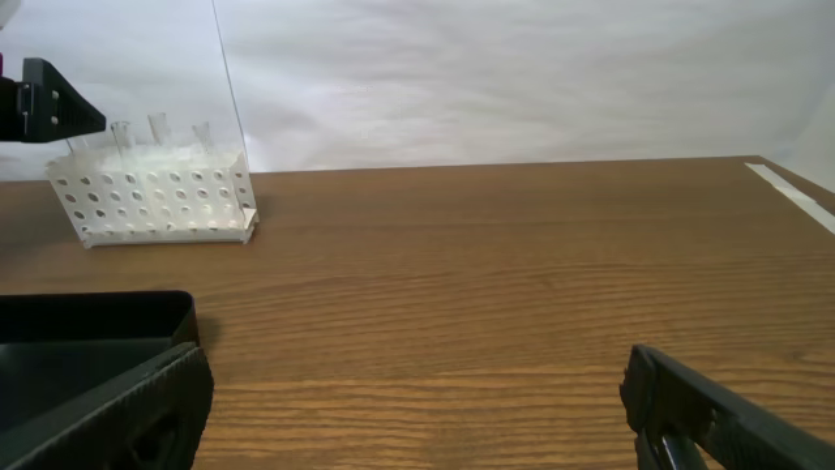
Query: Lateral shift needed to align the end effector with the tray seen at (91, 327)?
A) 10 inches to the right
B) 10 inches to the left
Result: B
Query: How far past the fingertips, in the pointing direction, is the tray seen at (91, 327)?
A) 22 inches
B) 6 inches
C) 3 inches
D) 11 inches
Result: B
